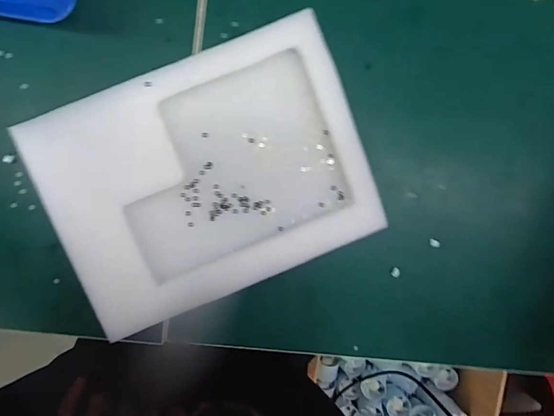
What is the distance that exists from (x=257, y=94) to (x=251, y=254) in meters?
0.134

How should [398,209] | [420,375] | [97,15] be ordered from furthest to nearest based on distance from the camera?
[420,375] → [398,209] → [97,15]

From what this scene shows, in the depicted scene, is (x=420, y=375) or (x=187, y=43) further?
(x=420, y=375)

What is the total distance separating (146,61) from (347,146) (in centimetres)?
18.4

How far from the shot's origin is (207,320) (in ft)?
1.164

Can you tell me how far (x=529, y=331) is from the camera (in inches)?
15.67

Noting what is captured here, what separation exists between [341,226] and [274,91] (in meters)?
0.126

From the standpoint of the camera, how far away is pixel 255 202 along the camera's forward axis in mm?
330

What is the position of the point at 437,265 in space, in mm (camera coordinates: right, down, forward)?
(153, 55, 383)

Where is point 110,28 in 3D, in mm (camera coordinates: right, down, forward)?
(-139, -150, 310)

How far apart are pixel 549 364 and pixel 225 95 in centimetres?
38.8

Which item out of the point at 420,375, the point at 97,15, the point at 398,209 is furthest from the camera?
the point at 420,375

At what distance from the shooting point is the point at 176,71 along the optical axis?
29.3cm

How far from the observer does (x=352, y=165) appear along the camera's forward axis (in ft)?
1.088

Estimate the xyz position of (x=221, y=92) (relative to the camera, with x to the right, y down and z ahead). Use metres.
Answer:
(-0.046, -0.094, 0.309)

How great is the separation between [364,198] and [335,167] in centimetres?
3.6

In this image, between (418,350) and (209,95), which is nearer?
(209,95)

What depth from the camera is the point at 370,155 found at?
0.361 m

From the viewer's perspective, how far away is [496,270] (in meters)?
0.415

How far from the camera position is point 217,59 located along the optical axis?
29.9 centimetres

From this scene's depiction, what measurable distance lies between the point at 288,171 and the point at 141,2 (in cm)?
18.7

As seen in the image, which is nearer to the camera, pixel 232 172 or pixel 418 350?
pixel 232 172

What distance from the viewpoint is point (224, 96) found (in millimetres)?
311
